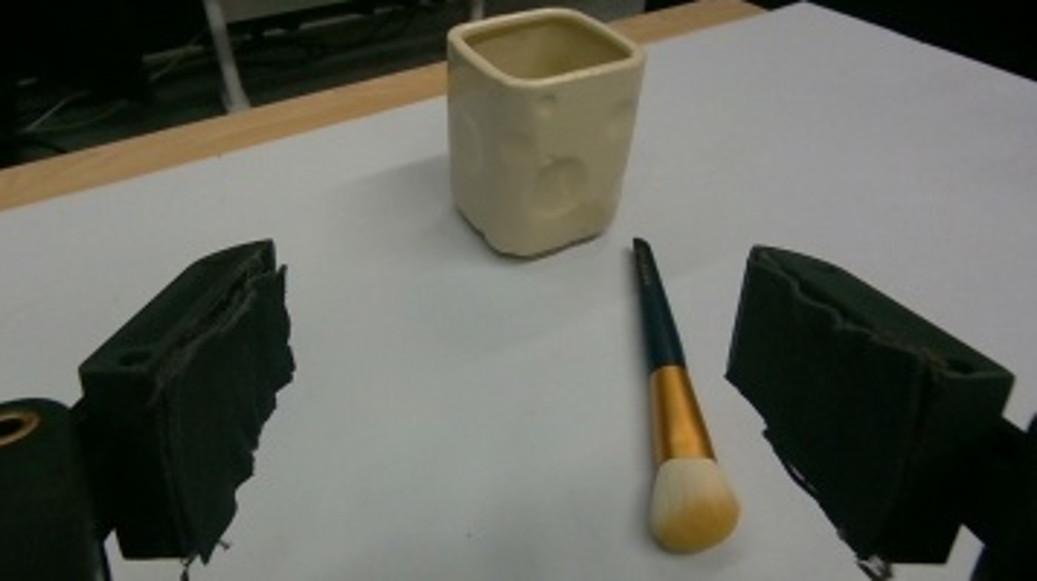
**Question:** How wide should I open the fingers to get around the cream square cup? Tell me briefly.
**Answer:** To grasp the cream square cup, the gripper must open about 0.092 meters.

**Question:** Give me the depth of the cream square cup. Tell me briefly.
**Answer:** The distance from the camera to the cream square cup is 0.355 meters.

**Question:** In the real world, how long is the cream square cup? Tell me briefly.
**Answer:** Lengthwise, the cream square cup comes in at around 0.131 meters.

